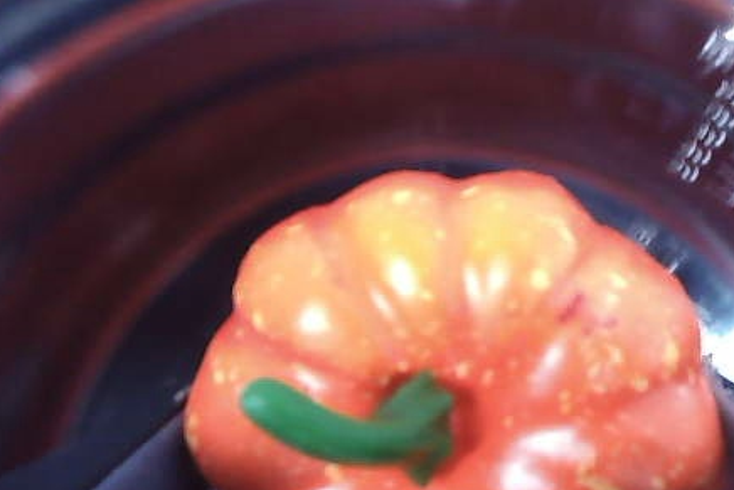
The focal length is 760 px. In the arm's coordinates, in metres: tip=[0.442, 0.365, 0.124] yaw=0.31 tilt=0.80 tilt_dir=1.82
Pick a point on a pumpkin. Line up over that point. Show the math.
Pumpkin: pixel (463, 394)
Spot straight below the gripper: (458, 384)
Error right in the image ≈ -0.001 m
Error up in the image ≈ -0.008 m
Image right, in the arm's axes = (cos(yaw), sin(yaw)) = (cos(0.31), sin(0.31)) = (0.952, 0.305)
Image up, in the arm's axes = (-sin(yaw), cos(yaw)) = (-0.305, 0.952)
Move = error right × image right + error up × image up = -0.001 × (0.952, 0.305) + (-0.008) × (-0.305, 0.952) = (0.001, -0.008) m
Goal = tip + move = (0.442, 0.365) + (0.001, -0.008) = (0.443, 0.357) m
Length of the move = √(0.001² + (-0.008)²) = 0.008 m
Lined up before the move (within 0.02 m)? 0.008 < 0.02, so yes
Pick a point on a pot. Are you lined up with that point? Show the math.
Pot: pixel (414, 24)
Spot straight below the gripper: (458, 384)
Error right in the image ≈ -0.010 m
Error up in the image ≈ 0.082 m
Image right, in the arm's axes = (cos(yaw), sin(yaw)) = (cos(0.31), sin(0.31)) = (0.952, 0.305)
Image up, in the arm's axes = (-sin(yaw), cos(yaw)) = (-0.305, 0.952)
Move = error right × image right + error up × image up = -0.010 × (0.952, 0.305) + 0.082 × (-0.305, 0.952) = (-0.035, 0.075) m
Goal = tip + move = (0.442, 0.365) + (-0.035, 0.075) = (0.407, 0.440) m
Length of the move = √((-0.035)² + 0.075²) = 0.083 m
Lined up (within 0.02 m)? 0.083 ≥ 0.02, so no
